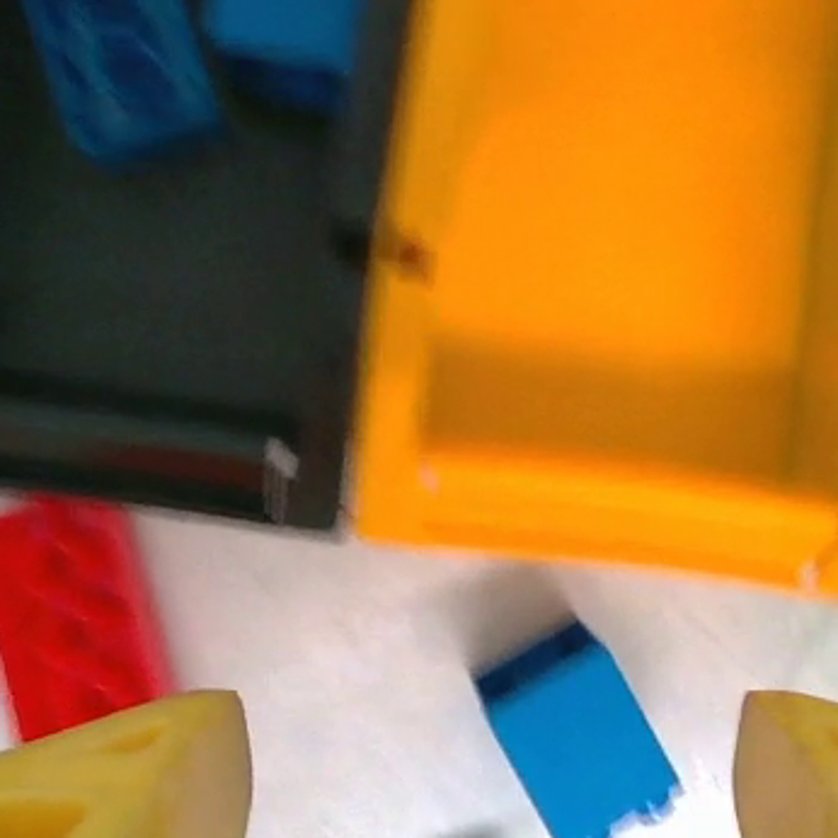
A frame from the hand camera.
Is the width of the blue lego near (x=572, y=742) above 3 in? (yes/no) No.
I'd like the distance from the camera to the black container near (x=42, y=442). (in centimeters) Estimated at 19.3 cm.
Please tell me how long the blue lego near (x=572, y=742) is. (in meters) Around 0.047 m, longest side.
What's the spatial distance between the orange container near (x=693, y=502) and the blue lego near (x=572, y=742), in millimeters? Straight line: 64 mm.
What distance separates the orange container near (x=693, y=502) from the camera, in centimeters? Somewhere near 20.2 cm.
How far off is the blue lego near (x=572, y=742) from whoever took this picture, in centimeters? It's 21.7 cm away.
